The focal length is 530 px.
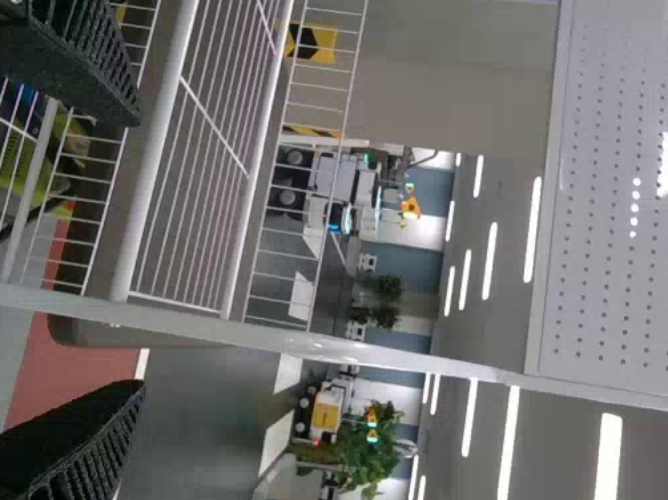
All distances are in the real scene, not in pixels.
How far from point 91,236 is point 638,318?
0.646 meters

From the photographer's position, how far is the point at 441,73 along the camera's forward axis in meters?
1.807

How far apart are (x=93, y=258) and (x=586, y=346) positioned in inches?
22.42

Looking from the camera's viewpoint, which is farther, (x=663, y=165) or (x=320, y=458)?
(x=320, y=458)

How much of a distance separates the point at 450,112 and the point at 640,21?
4.820 ft

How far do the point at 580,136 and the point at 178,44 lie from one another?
1.531 ft

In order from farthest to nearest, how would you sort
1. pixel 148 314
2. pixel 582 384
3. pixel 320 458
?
pixel 320 458, pixel 582 384, pixel 148 314

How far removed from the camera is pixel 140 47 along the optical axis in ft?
2.191

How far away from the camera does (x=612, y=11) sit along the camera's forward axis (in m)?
0.641

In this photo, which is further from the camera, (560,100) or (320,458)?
(320,458)

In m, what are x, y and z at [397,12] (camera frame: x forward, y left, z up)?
(1.789, -0.217, 0.818)

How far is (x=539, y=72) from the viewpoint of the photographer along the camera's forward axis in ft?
5.575

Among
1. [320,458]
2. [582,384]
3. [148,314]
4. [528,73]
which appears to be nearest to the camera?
[148,314]

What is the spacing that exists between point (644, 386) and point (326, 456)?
8047 mm

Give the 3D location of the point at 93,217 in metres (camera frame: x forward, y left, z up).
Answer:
(0.645, 0.292, 0.040)

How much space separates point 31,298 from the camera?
35.2 centimetres

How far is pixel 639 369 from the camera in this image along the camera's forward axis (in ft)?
1.858

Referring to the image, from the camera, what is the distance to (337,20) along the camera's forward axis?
71.36 inches

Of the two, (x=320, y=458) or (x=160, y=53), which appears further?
(x=320, y=458)

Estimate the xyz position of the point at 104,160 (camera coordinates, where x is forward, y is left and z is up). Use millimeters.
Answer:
(641, 278, 109)

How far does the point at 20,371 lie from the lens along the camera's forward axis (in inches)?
69.10

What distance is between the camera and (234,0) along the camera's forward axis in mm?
506

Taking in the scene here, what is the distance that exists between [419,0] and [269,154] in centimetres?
140.2
